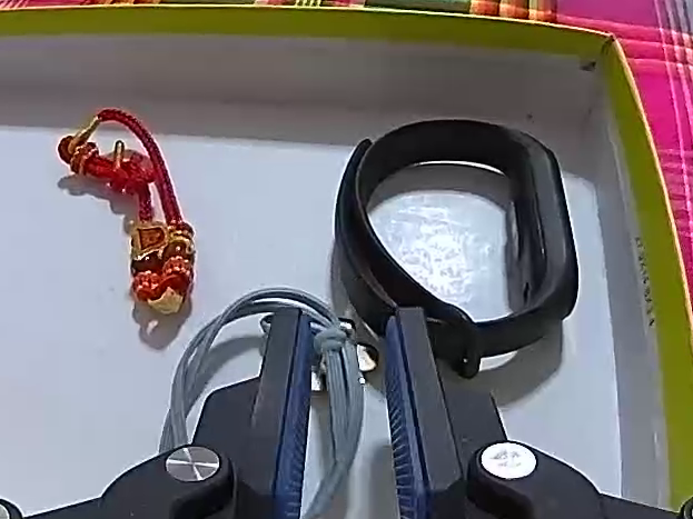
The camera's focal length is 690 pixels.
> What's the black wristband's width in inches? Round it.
Approx. 2 inches
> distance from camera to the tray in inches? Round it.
Approx. 6 inches
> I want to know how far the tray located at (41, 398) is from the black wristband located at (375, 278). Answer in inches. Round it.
Approx. 3 inches
